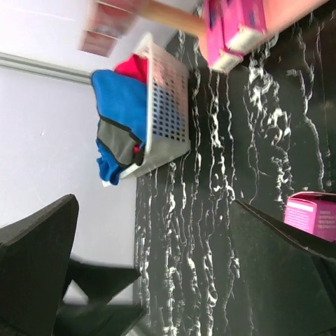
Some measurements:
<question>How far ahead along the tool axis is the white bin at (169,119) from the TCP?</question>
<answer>32.0 cm</answer>
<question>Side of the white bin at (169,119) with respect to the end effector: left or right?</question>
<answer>Right</answer>
